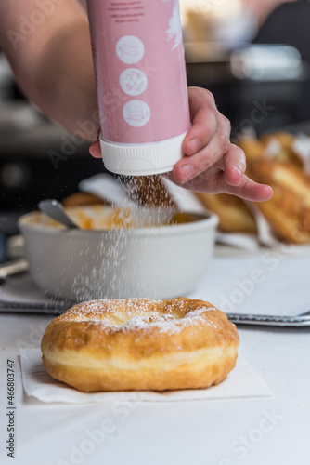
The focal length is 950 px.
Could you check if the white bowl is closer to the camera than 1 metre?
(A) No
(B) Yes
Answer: (B)
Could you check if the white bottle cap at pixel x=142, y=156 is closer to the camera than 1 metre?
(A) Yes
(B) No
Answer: (A)
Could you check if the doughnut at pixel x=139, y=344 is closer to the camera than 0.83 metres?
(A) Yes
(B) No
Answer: (A)
